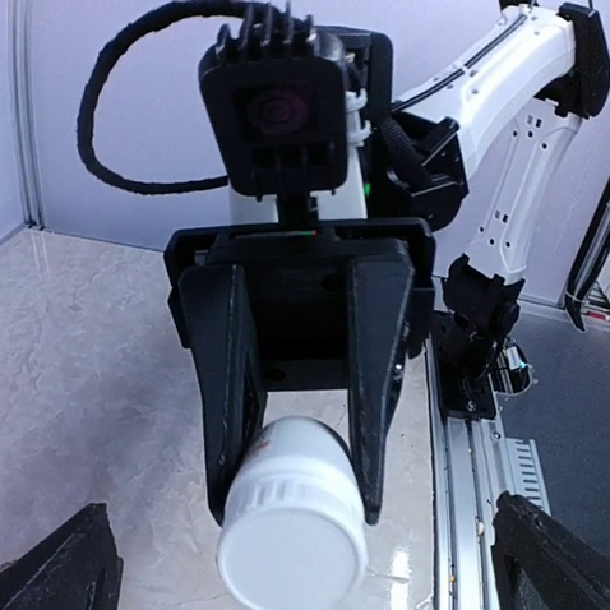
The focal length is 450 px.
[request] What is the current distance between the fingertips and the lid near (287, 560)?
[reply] Estimated at 0.02 metres.
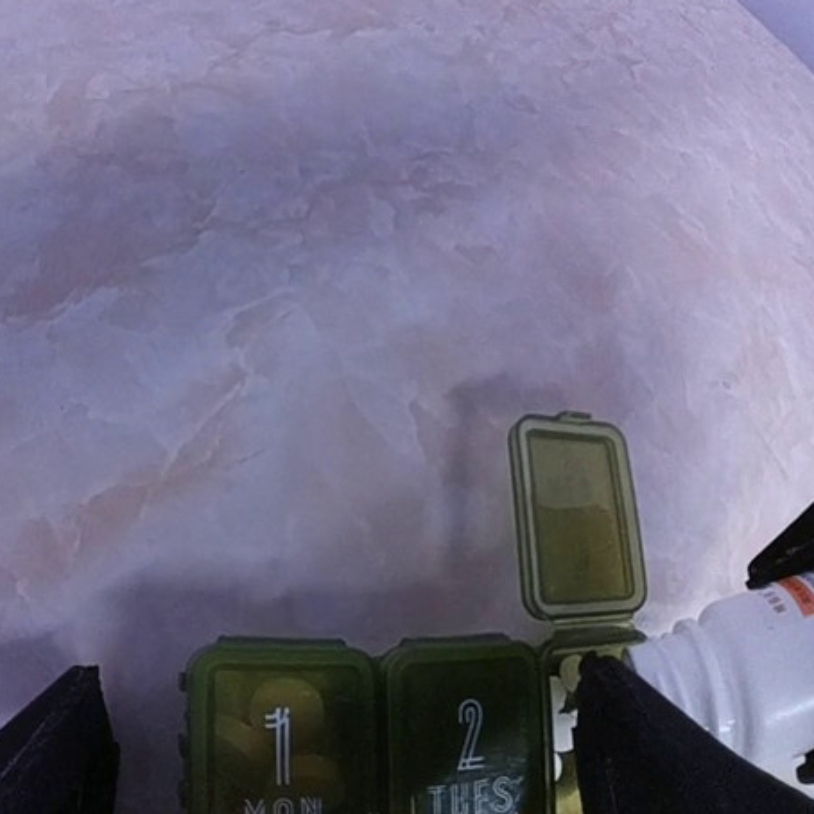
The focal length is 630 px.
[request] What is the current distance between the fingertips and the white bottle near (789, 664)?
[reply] Estimated at 0.07 metres.
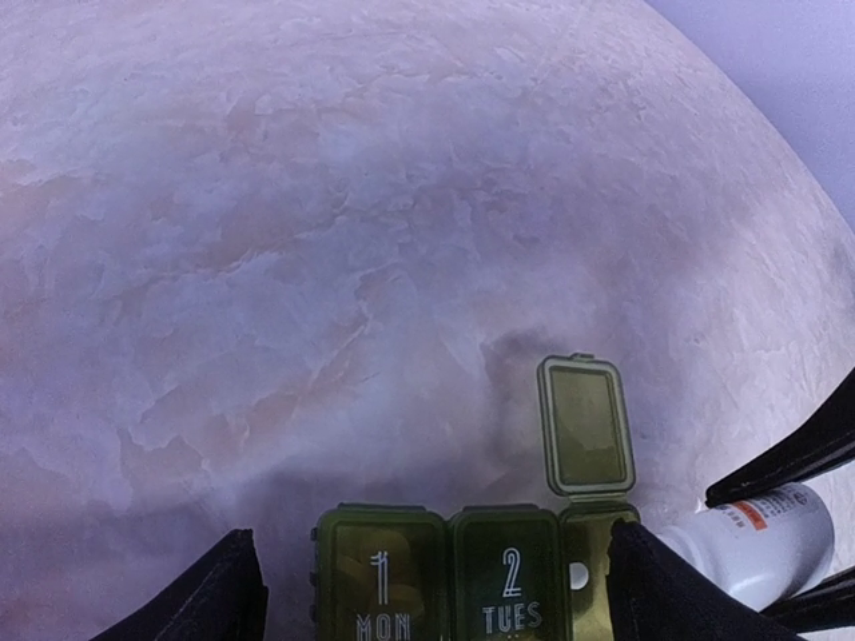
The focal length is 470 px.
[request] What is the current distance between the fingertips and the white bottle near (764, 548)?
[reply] Estimated at 0.08 metres.
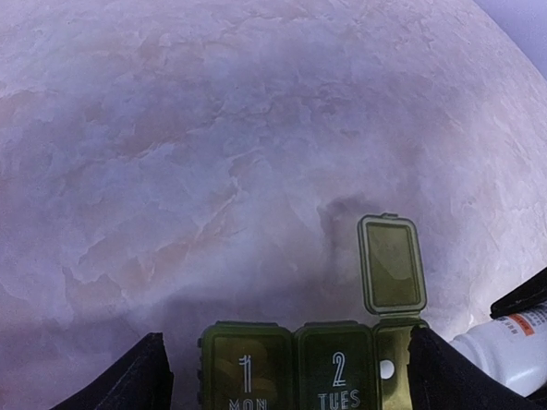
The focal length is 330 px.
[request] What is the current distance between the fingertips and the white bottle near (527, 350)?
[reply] Estimated at 0.08 metres.
